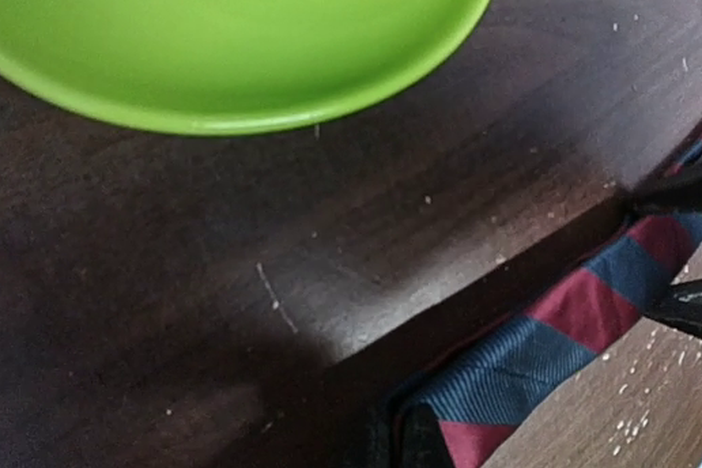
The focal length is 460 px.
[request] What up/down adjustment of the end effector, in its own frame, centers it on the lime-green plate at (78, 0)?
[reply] up: 91 millimetres
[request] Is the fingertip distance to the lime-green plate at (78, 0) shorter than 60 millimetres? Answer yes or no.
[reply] no
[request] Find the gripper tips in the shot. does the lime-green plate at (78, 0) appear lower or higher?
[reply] higher
